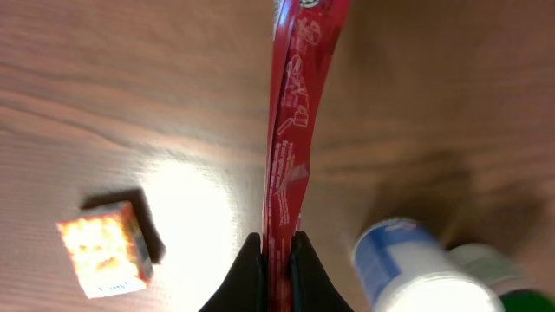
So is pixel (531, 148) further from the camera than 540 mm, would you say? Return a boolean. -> False
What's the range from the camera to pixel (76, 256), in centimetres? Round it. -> 23 cm.
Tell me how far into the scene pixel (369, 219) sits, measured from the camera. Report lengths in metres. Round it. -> 0.26 m.
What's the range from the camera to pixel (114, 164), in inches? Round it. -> 9 in.
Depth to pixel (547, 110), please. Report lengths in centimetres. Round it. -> 23 cm.
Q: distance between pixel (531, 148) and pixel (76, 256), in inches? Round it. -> 15 in.
